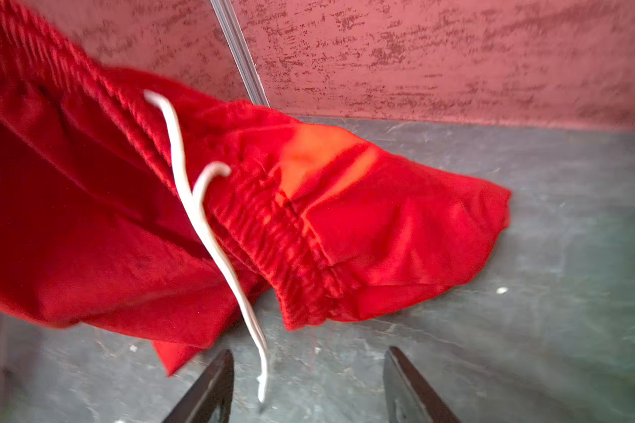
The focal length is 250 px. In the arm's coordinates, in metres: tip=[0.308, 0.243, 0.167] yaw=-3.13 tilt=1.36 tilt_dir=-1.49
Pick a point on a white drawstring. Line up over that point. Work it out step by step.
White drawstring: pixel (193, 198)
Spot straight below the gripper: below the picture
Gap right in the picture ~ -0.047 m
Gap up in the picture ~ 0.069 m
Picture right, in the arm's axes = (cos(yaw), sin(yaw)) = (cos(-3.13), sin(-3.13)) = (-1.000, -0.012)
Picture up, in the arm's axes = (-sin(yaw), cos(yaw)) = (0.012, -1.000)
Move = gap right * picture right + gap up * picture up = -0.047 * (-1.000, -0.012) + 0.069 * (0.012, -1.000) = (0.048, -0.068) m
Target = tip + move = (0.308, 0.243) + (0.048, -0.068) = (0.356, 0.175) m
Length of the move = sqrt(0.048**2 + (-0.068)**2) = 0.083 m
Lined up before the move (within 0.02 m)? 0.083 >= 0.02, so no
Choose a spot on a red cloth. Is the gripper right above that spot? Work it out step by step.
Red cloth: pixel (360, 229)
Spot straight below the gripper: below the picture
Gap right in the picture ~ 0.033 m
Gap up in the picture ~ 0.088 m
Picture right, in the arm's axes = (cos(yaw), sin(yaw)) = (cos(-3.13), sin(-3.13)) = (-1.000, -0.012)
Picture up, in the arm's axes = (-sin(yaw), cos(yaw)) = (0.012, -1.000)
Move = gap right * picture right + gap up * picture up = 0.033 * (-1.000, -0.012) + 0.088 * (0.012, -1.000) = (-0.032, -0.088) m
Target = tip + move = (0.308, 0.243) + (-0.032, -0.088) = (0.276, 0.155) m
Length of the move = sqrt((-0.032)**2 + (-0.088)**2) = 0.094 m
Lined up (within 0.02 m)? 0.094 >= 0.02, so no
